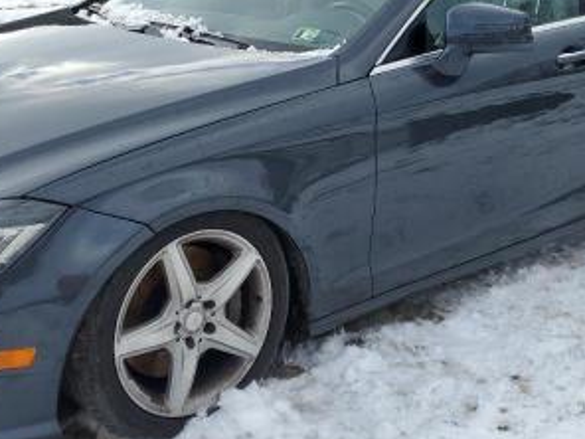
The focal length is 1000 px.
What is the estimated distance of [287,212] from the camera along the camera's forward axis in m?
2.99

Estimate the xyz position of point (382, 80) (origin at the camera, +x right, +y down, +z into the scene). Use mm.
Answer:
(288, -448, 3233)

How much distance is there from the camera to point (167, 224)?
2706mm

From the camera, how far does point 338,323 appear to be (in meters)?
3.31

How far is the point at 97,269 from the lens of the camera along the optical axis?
8.48 ft

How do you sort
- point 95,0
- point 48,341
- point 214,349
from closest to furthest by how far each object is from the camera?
point 48,341 < point 214,349 < point 95,0

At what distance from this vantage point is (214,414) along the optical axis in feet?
9.87

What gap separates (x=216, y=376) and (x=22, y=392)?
67cm

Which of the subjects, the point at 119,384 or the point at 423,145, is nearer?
the point at 119,384

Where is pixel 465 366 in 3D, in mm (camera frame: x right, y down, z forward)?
(578, 493, 3394)

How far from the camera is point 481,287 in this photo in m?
3.99

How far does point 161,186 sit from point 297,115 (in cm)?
55

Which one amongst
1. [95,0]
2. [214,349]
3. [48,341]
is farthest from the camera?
[95,0]

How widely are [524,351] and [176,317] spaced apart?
1316 millimetres

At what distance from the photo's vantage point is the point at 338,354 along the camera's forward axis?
343 centimetres

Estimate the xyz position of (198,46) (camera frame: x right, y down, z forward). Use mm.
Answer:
(-326, -599, 3462)

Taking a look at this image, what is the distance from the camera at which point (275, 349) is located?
3171 millimetres

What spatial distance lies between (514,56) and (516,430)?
1.35m

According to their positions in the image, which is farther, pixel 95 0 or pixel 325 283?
pixel 95 0

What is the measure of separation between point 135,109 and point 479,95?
4.05 ft

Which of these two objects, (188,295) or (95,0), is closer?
(188,295)

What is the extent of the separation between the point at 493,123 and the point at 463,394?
37.4 inches

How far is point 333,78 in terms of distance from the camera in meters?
3.16
